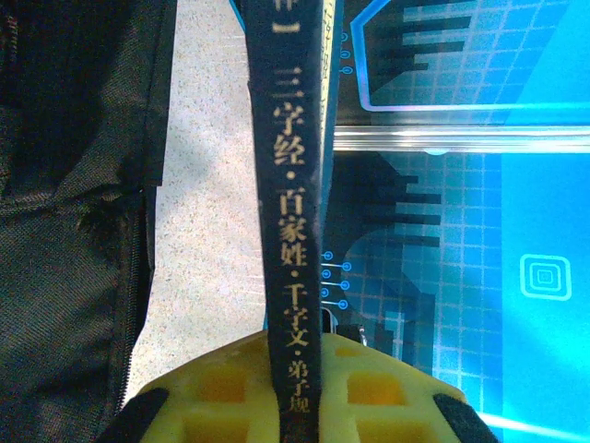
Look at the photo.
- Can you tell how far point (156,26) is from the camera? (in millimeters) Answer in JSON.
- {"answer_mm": 191}
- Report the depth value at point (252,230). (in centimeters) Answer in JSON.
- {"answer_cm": 56.1}
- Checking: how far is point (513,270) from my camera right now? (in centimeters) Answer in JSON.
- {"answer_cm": 63.7}
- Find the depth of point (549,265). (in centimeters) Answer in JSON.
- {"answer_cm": 62.4}
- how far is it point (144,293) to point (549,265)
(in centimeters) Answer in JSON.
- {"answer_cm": 67.9}
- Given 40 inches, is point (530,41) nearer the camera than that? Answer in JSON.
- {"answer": true}
